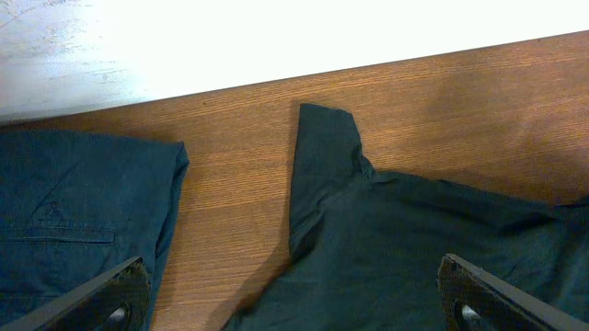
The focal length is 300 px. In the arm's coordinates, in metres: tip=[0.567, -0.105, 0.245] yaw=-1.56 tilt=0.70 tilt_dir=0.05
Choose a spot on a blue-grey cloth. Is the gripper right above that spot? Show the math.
Blue-grey cloth: pixel (90, 184)
Spot straight below the gripper: (301, 248)
Gap right in the picture ≈ -0.224 m
Gap up in the picture ≈ 0.064 m
Picture right, in the arm's axes = (cos(yaw), sin(yaw)) = (cos(-1.56), sin(-1.56)) = (0.011, -1.000)
Picture up, in the arm's axes = (-sin(yaw), cos(yaw)) = (1.000, 0.011)
Move = gap right × picture right + gap up × picture up = -0.224 × (0.011, -1.000) + 0.064 × (1.000, 0.011) = (0.062, 0.225) m
New position = tip + move = (0.567, -0.105) + (0.062, 0.225) = (0.629, 0.120) m
Length of the move = √(0.062² + 0.225²) = 0.233 m
Lined up (within 0.02 m)? 0.233 ≥ 0.02, so no
